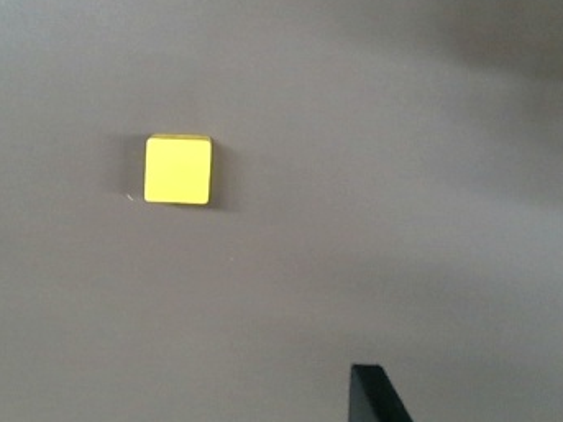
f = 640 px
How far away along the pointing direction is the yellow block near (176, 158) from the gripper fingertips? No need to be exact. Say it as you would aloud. Thirteen inches
